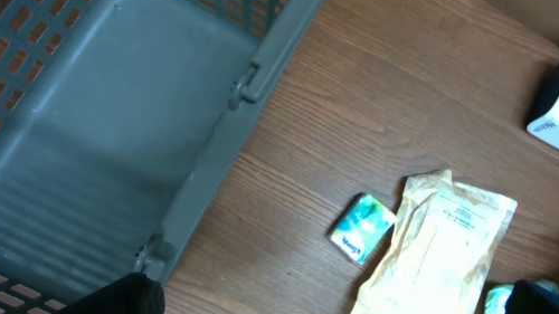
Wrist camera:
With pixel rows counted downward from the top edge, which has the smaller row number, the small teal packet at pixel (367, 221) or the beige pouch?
The small teal packet

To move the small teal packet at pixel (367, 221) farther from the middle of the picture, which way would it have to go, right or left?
Right

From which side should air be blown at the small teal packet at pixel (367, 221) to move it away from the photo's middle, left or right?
Left

